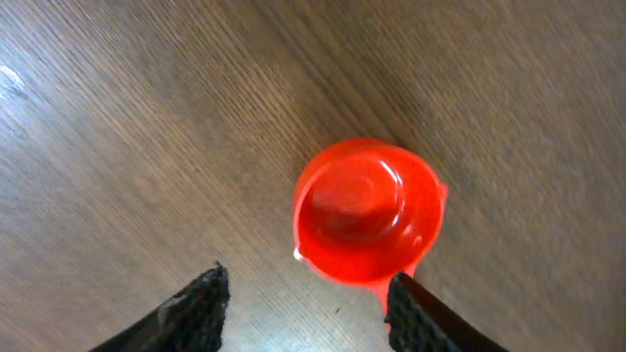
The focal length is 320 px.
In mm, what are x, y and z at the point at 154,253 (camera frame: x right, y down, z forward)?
(-73, 35, 144)

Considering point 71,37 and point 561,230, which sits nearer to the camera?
point 71,37

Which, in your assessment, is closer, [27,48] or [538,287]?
[27,48]

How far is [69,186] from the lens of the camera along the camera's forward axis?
0.136 m

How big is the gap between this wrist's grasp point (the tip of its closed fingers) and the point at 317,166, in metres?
0.048

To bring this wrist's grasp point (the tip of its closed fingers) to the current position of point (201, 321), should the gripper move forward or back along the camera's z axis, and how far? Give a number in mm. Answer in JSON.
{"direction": "back", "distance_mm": 23}

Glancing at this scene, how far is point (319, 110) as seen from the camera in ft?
0.461

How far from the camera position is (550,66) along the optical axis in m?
0.147

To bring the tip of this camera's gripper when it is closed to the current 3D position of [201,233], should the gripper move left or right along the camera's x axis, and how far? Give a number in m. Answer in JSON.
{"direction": "left", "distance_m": 0.050}

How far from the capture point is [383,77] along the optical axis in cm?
14.1

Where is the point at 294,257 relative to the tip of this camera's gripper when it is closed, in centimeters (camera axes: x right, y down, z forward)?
(-0.8, 0.5, 5.5)

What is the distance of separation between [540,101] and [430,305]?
0.130m

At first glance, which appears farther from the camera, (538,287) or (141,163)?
(538,287)

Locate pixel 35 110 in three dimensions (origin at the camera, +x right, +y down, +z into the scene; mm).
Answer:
(-115, -28, 130)

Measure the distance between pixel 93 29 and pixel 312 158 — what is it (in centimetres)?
10.4

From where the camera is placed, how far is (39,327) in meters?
0.145

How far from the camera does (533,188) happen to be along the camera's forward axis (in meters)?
0.156

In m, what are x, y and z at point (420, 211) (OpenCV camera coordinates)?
(0.044, 0.015, 0.132)

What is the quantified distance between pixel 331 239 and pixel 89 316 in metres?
0.118

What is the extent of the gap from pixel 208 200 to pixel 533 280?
0.554 feet

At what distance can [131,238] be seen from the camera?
0.142 metres

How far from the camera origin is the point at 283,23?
134 millimetres

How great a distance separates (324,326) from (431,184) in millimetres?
89

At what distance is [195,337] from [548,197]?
0.171 metres

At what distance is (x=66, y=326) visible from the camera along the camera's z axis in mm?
146
